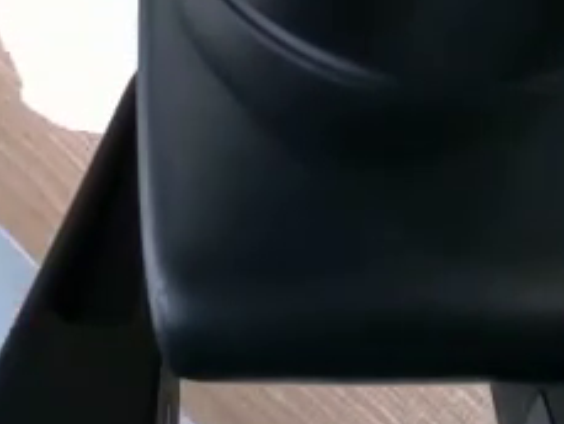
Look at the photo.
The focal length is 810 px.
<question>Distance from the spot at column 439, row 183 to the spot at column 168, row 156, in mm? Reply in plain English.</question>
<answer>Best guess: 23 mm.</answer>
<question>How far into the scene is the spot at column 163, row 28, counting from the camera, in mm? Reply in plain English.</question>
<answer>About 69 mm from the camera.</answer>
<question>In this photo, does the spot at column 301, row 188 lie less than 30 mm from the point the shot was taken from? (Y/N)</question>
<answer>N</answer>
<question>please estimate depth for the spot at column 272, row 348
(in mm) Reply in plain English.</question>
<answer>70 mm or so.</answer>
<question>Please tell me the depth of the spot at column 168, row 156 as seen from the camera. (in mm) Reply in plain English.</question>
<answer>Around 68 mm.</answer>
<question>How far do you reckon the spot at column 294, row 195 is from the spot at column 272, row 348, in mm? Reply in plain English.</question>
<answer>I get 13 mm.</answer>
